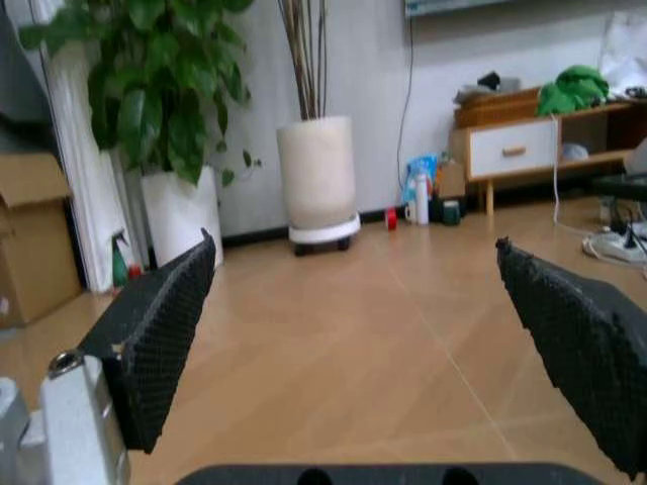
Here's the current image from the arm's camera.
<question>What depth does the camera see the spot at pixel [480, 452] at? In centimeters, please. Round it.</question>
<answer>54</answer>
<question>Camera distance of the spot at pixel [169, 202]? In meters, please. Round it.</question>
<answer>1.61</answer>
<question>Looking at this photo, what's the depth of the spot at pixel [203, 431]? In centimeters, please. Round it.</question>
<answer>68</answer>
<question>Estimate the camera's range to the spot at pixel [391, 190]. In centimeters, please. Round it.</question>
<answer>211</answer>
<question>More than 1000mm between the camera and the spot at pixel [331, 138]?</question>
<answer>yes</answer>
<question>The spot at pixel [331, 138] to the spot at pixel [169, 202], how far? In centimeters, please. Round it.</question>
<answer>82</answer>
